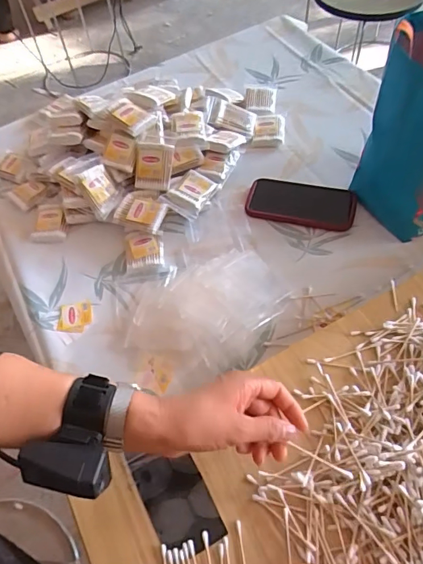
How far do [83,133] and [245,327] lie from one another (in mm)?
445

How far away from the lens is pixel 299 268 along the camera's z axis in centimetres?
68.0

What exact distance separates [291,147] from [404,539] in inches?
25.02

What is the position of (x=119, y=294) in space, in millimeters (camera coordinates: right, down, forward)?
(-139, 19, 674)

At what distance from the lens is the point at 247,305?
23.63 inches

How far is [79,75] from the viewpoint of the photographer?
190.7 centimetres

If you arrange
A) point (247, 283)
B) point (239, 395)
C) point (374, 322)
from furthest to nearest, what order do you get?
1. point (247, 283)
2. point (374, 322)
3. point (239, 395)

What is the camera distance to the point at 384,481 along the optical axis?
0.428 metres

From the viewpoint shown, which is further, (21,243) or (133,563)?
(21,243)

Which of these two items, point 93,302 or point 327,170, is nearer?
point 93,302

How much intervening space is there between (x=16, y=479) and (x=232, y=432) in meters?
0.806

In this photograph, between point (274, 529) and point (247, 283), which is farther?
point (247, 283)

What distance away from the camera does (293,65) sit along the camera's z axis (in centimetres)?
97.7

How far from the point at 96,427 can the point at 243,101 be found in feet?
2.357

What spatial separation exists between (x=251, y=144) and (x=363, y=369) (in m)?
0.481

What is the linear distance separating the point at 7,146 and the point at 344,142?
651mm

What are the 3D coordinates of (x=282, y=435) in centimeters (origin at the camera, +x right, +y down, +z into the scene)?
(6.4, 13.8, 40.5)

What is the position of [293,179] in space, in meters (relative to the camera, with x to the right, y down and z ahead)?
(0.142, -0.178, 0.776)

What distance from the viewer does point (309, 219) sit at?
28.30 inches

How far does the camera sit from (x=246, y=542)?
16.68 inches

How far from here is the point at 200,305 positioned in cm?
60.4

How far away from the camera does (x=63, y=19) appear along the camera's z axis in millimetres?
2047

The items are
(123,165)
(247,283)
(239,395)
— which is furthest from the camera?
(123,165)
